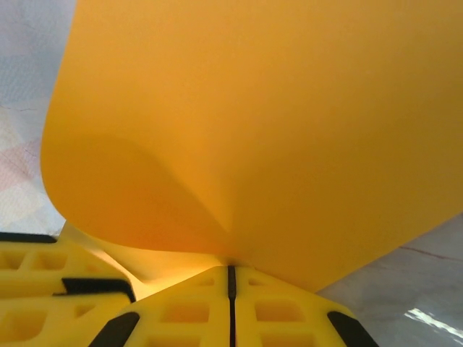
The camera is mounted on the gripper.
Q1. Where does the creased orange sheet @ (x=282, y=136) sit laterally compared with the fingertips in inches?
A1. 0.4 inches to the right

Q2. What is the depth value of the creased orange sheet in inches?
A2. 2.4 inches

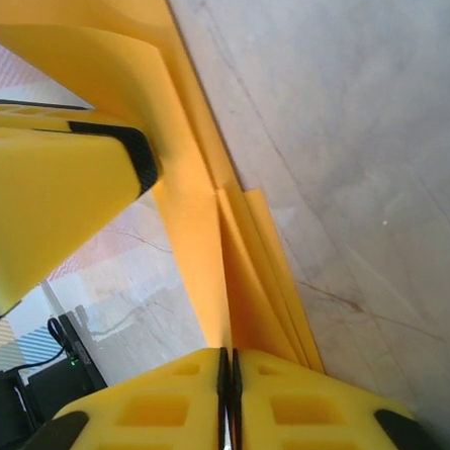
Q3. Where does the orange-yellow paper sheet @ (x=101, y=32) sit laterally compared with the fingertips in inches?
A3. 1.1 inches to the left

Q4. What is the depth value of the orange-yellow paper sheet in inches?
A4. 3.4 inches

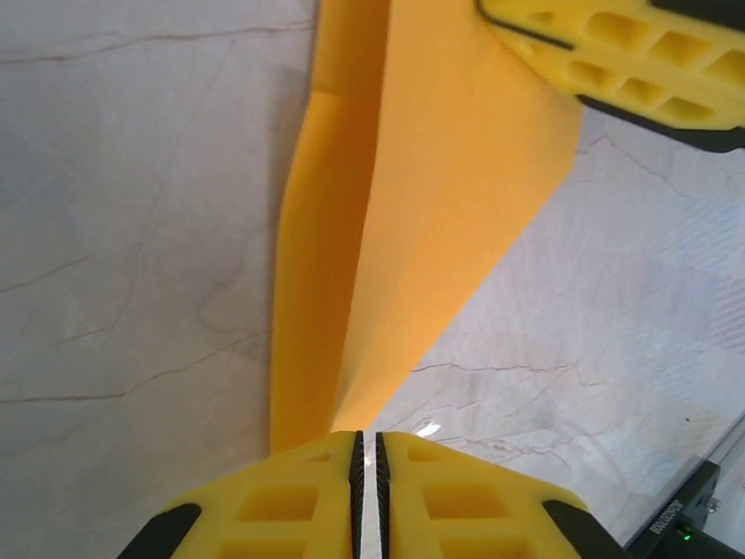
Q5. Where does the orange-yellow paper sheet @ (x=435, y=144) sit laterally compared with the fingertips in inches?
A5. 0.6 inches to the right

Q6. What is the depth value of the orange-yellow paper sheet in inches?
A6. 4.1 inches

